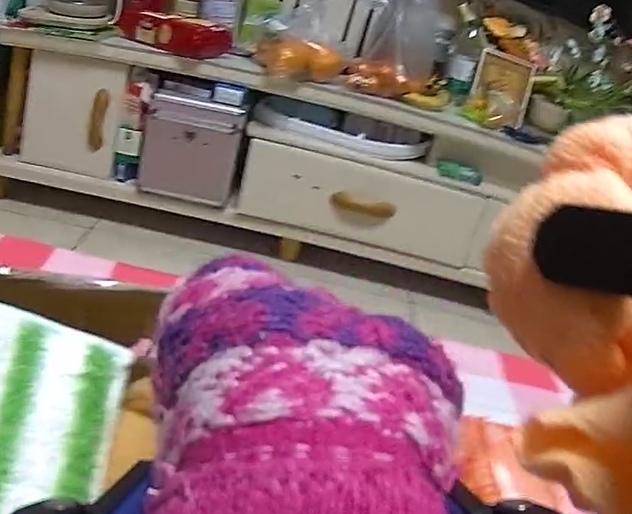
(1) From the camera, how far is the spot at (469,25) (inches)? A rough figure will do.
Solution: 56 inches
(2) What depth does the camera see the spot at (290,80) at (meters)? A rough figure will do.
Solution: 1.26 meters
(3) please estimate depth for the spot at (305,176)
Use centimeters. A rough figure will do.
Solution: 134 centimeters
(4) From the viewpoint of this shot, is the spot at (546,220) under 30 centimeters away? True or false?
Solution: true
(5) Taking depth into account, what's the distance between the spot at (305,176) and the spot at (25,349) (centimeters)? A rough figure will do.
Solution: 113 centimeters
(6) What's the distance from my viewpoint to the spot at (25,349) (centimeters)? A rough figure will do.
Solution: 23 centimeters
